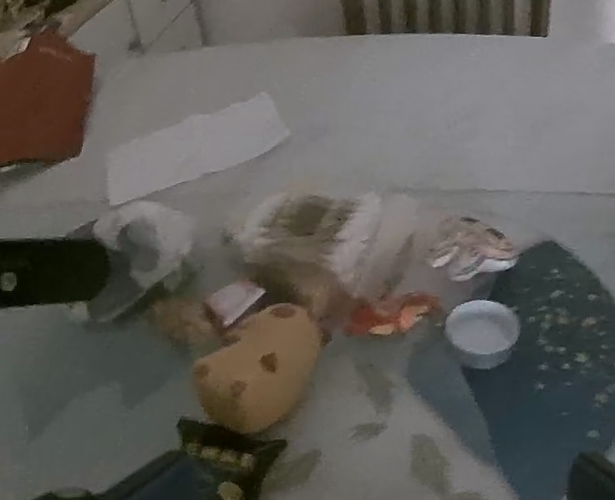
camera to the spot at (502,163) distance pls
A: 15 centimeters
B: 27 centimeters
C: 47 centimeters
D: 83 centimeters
C
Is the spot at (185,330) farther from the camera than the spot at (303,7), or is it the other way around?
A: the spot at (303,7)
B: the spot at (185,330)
A
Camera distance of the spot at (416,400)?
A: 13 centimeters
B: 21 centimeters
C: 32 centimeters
C
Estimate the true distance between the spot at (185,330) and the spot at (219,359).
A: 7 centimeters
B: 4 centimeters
A
